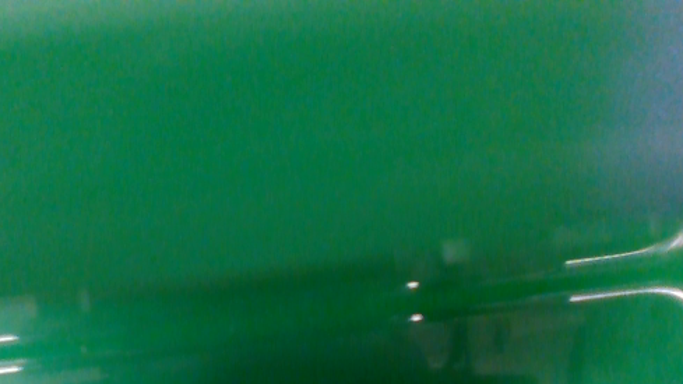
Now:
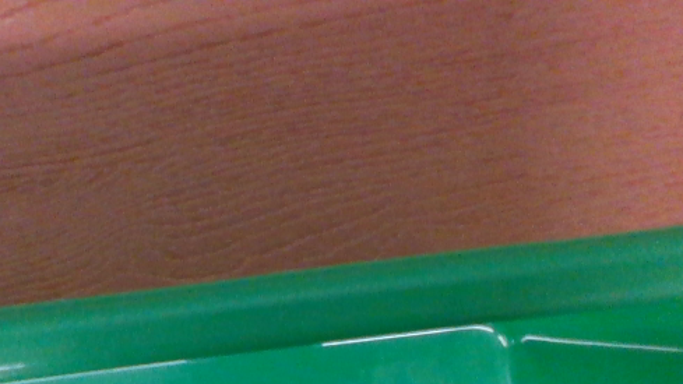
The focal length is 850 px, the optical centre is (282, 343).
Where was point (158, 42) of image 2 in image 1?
out of view
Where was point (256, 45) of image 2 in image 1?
out of view
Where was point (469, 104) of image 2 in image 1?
out of view
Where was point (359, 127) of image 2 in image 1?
out of view
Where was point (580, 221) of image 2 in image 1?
out of view
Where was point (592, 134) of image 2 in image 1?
out of view
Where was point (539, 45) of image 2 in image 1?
out of view
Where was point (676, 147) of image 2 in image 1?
out of view
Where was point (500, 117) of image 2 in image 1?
out of view
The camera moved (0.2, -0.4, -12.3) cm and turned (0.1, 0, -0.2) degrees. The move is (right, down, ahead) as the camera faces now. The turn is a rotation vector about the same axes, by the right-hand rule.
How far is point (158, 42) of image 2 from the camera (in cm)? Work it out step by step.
Match in image 1: out of view, so can't triangulate
Depth ≈ 26.4 cm
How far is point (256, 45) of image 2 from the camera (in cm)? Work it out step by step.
Match in image 1: out of view, so can't triangulate
Depth ≈ 26.5 cm
